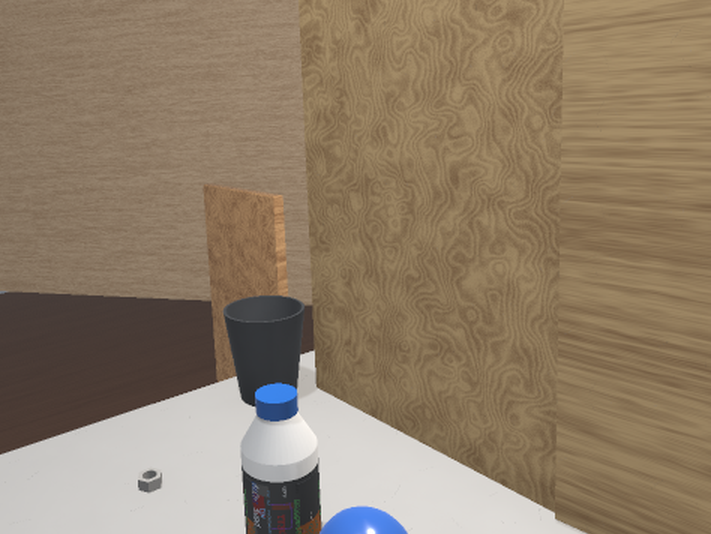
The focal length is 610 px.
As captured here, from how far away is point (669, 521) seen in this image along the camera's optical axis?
45.4 centimetres

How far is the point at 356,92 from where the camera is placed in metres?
0.576

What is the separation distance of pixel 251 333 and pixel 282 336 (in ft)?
0.110

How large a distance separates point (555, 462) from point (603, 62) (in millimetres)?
299

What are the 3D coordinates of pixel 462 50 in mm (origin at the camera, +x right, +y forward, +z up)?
(84, 483, 173)

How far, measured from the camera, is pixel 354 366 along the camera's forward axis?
0.664 meters

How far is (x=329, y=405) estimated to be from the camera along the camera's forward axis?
681 millimetres

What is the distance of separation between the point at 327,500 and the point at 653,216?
12.96 inches

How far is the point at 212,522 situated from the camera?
0.499 metres

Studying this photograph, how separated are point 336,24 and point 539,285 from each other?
306 millimetres

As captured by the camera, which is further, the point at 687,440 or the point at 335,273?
the point at 335,273

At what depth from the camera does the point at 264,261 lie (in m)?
1.776

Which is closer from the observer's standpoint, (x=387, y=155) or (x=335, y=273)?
(x=387, y=155)

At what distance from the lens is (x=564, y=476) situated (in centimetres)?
49.6

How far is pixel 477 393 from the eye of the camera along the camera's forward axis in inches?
21.67

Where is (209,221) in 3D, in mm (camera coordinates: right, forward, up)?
(-492, 2002, 154)

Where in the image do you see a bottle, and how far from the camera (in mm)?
(281, 485), 427 mm

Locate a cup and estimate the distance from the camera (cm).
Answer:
(264, 341), 64.4 cm
